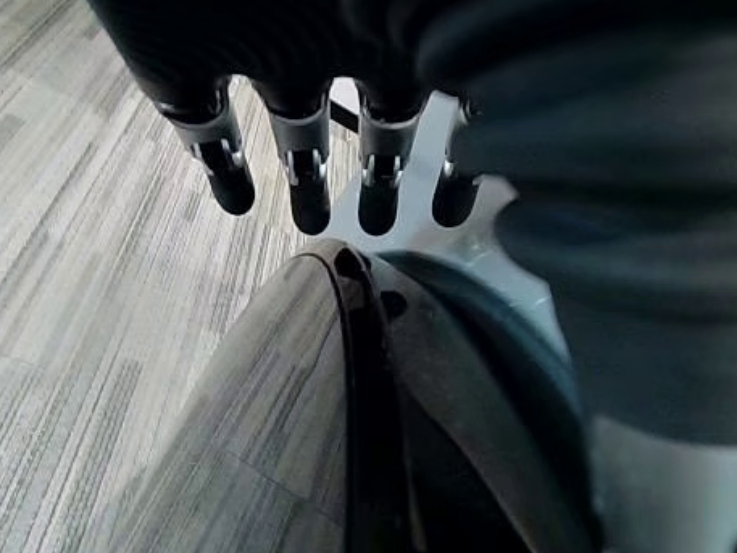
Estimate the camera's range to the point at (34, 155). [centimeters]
About 79.4 cm
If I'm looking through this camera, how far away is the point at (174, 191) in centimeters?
About 91.7 cm
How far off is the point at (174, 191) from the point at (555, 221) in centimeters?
About 94.3 cm
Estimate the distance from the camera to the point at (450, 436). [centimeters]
About 13.0 cm
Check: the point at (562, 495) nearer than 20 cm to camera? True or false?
True
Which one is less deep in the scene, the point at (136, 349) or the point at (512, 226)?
The point at (512, 226)
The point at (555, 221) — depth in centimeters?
About 6.6 cm
